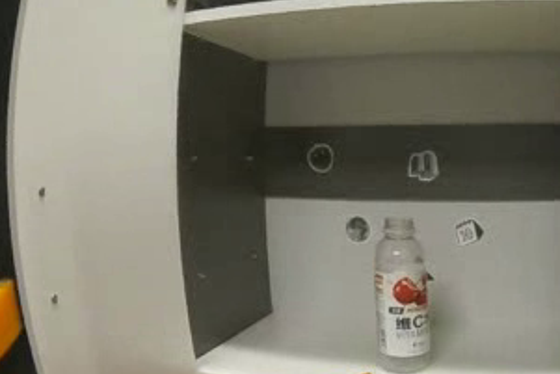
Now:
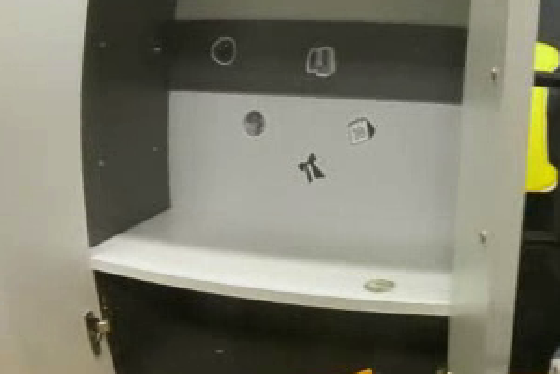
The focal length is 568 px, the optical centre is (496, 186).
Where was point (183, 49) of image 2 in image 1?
[277, 157]
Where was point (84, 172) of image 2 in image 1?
[185, 285]
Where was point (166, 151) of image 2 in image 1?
[266, 259]
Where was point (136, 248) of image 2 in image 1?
[245, 359]
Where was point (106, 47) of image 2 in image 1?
[198, 160]
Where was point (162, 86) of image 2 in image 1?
[257, 194]
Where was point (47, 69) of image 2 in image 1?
[141, 184]
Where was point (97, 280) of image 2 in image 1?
out of view
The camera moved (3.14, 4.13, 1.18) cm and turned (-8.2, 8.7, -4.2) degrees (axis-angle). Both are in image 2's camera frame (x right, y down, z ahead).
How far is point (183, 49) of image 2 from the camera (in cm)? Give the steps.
Match in image 1: (277, 157)
Lens distortion: too large to triangulate
Depth by eye ≈ 74.4 cm
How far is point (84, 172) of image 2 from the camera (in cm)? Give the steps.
Match in image 1: (185, 285)
Lens distortion: too large to triangulate
Depth by eye ≈ 55.2 cm
